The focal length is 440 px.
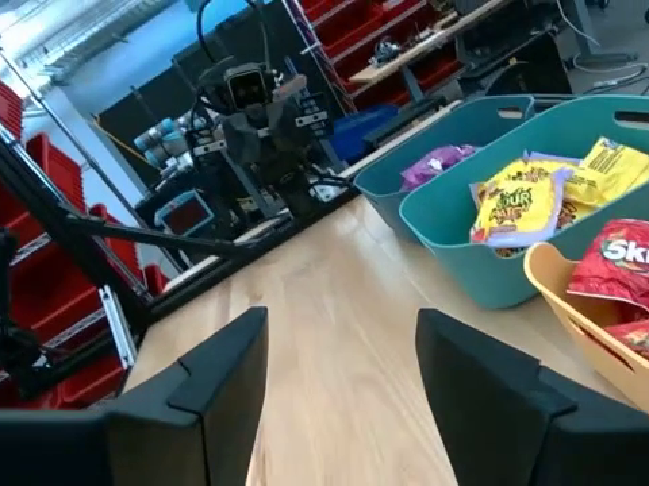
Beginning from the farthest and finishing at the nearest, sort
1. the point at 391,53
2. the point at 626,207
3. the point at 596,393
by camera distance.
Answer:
1. the point at 391,53
2. the point at 626,207
3. the point at 596,393

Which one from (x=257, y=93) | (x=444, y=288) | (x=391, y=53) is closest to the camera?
(x=444, y=288)

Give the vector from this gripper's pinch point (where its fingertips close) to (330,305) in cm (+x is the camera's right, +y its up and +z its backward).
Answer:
(0.1, -5.3, -39.7)

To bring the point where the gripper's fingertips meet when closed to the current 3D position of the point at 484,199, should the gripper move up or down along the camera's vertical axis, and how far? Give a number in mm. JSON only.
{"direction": "up", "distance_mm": 60}

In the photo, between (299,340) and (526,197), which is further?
(299,340)

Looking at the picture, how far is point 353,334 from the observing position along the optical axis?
0.438m

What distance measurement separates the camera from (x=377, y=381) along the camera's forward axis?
366mm

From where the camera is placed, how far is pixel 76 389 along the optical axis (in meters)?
1.954

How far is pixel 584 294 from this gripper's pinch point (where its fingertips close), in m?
0.214

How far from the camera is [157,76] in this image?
11.679 feet

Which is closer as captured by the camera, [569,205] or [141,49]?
[569,205]

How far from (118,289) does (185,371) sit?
2.557 ft

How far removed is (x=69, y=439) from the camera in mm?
33

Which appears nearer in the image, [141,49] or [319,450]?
[319,450]

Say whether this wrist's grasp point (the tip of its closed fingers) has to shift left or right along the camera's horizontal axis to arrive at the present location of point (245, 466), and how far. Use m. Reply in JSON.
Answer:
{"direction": "left", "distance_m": 0.020}

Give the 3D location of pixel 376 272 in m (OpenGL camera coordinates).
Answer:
(0.060, -0.034, -0.517)

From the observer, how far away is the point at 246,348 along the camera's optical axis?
78mm

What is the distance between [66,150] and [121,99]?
1.975 meters

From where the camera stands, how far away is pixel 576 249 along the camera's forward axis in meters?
0.330

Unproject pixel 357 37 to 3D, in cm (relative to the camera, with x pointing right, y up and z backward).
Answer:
(24.6, 155.5, -331.6)

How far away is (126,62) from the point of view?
3.575 m

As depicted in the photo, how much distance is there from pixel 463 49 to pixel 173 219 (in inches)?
90.41

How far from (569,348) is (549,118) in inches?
9.32

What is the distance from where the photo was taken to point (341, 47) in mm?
3337

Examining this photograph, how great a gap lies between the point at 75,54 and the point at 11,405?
2.818 m

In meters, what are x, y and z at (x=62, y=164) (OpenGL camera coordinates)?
(-1.081, 0.327, -1.746)

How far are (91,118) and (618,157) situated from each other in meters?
4.056
